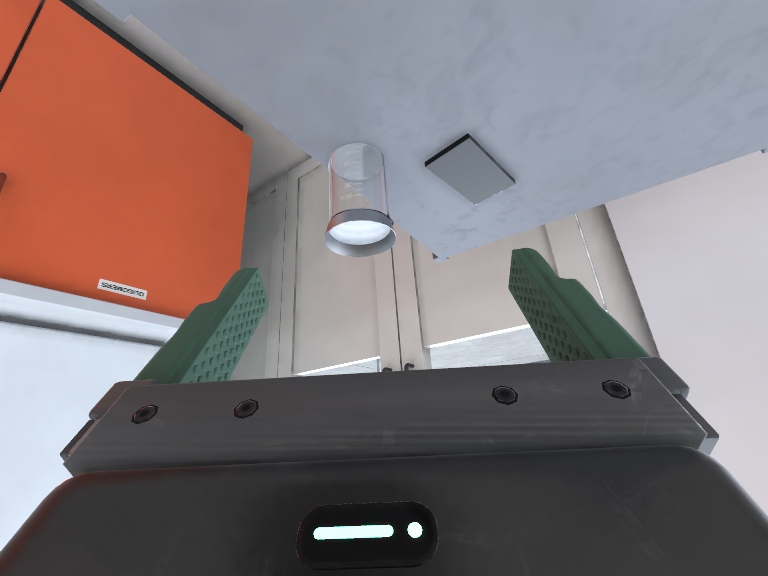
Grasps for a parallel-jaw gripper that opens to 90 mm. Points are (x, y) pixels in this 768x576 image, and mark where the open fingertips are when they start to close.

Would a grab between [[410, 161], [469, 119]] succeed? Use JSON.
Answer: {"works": false, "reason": "misses"}

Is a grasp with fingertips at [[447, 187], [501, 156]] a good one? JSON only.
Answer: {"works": true}

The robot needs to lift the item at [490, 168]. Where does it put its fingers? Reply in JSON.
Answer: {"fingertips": [[444, 187], [502, 153]]}

